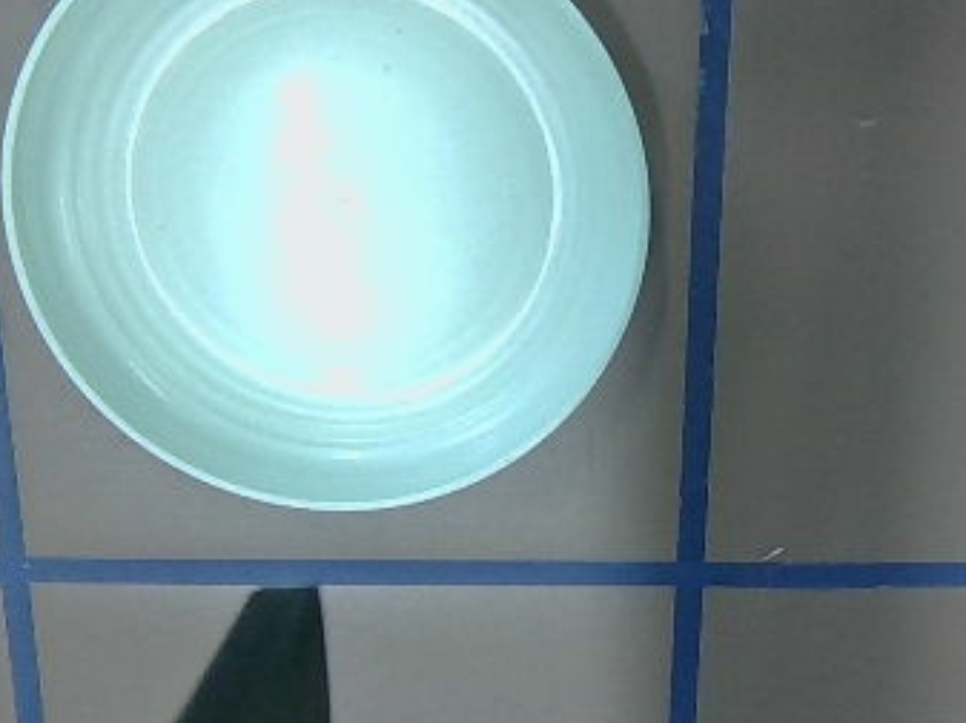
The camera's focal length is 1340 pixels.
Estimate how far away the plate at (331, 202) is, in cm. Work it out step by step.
True size ≈ 19.6 cm
Opposite edges: (4, 195), (649, 195)
Apparent size = 649 − 4 = 645 px
Distance from the camera = focal length × true size / apparent size = 1340 × 19.6 / 645 = 40.7 cm
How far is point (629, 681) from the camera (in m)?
0.489
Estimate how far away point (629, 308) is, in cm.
42.5
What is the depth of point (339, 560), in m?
0.471
